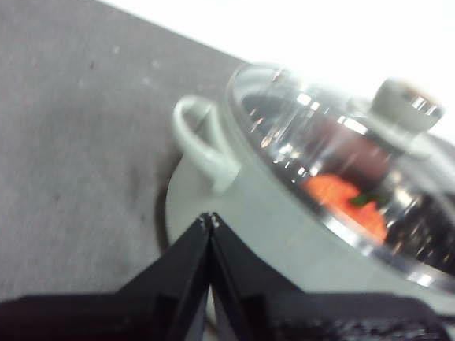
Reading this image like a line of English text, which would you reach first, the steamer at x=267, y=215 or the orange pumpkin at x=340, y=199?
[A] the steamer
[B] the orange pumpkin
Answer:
[A]
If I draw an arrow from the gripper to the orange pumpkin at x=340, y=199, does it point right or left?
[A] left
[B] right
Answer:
[B]
